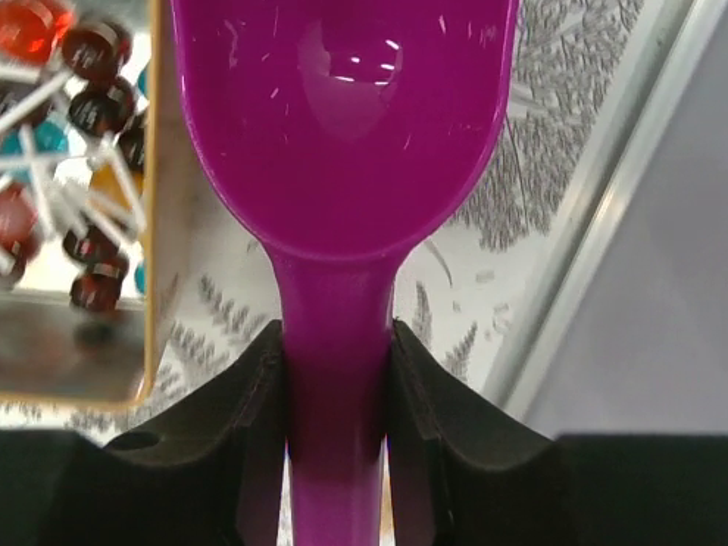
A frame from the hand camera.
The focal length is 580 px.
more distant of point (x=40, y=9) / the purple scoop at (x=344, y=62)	point (x=40, y=9)
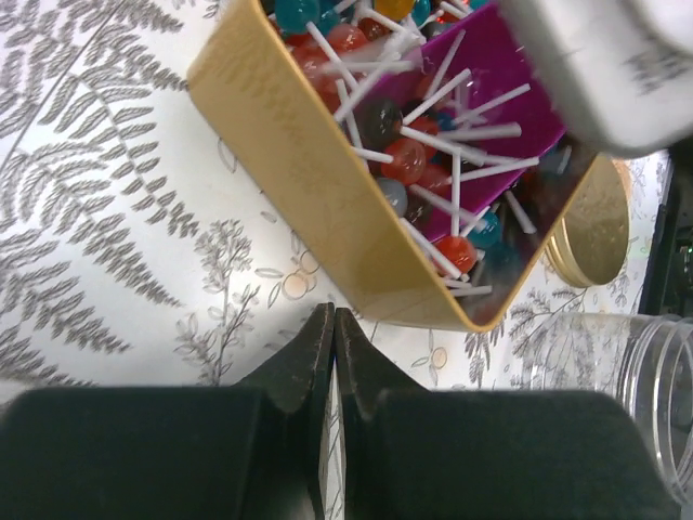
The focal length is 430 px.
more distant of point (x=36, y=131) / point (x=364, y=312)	point (x=364, y=312)
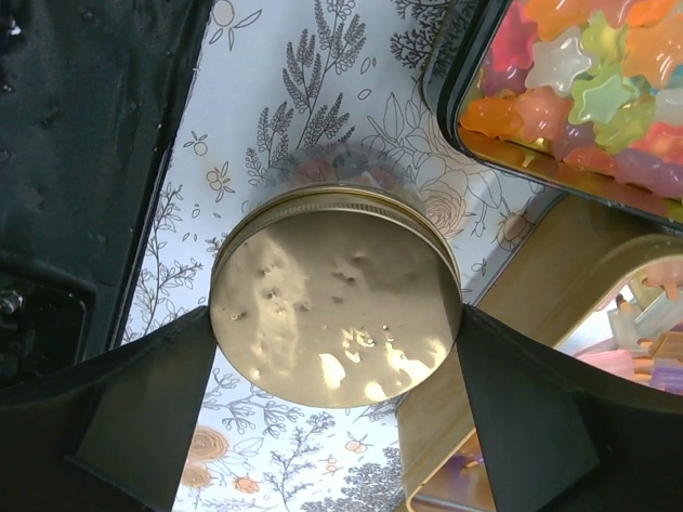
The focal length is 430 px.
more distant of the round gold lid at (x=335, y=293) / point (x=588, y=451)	round gold lid at (x=335, y=293)
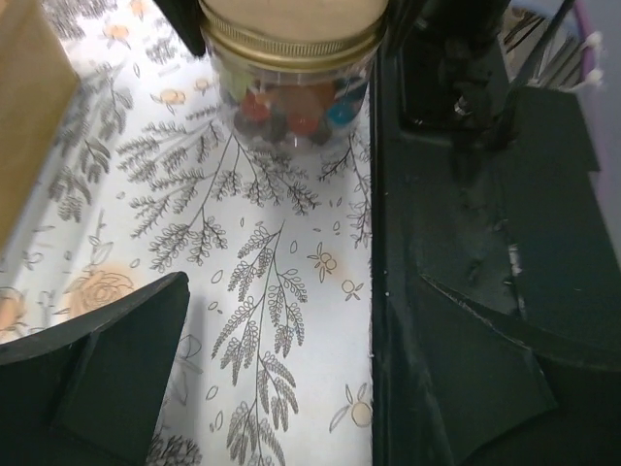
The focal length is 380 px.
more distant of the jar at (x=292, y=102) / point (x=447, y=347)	jar at (x=292, y=102)
